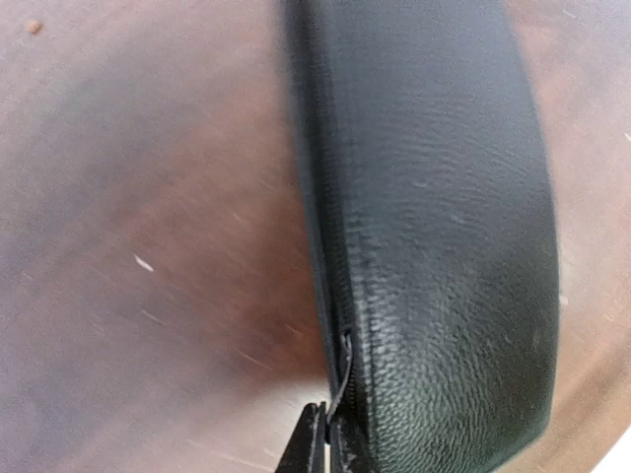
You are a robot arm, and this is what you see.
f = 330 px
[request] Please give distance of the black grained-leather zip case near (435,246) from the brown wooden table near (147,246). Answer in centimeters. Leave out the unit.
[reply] 11.0
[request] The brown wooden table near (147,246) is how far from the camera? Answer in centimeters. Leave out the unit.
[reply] 12.2
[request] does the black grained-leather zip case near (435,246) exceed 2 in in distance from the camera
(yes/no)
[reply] Yes.
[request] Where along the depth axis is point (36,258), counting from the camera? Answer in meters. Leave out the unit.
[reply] 0.117
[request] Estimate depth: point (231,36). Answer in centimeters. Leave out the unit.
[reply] 12.3
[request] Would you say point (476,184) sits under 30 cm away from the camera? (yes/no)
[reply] Yes.
